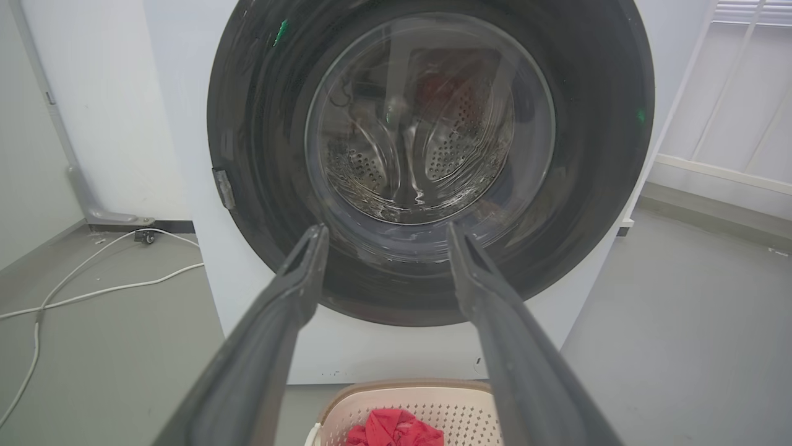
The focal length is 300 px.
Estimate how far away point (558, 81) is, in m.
0.325
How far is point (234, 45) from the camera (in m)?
0.286
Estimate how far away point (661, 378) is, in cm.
65.4
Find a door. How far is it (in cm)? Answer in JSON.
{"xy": [260, 155], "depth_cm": 34.4}
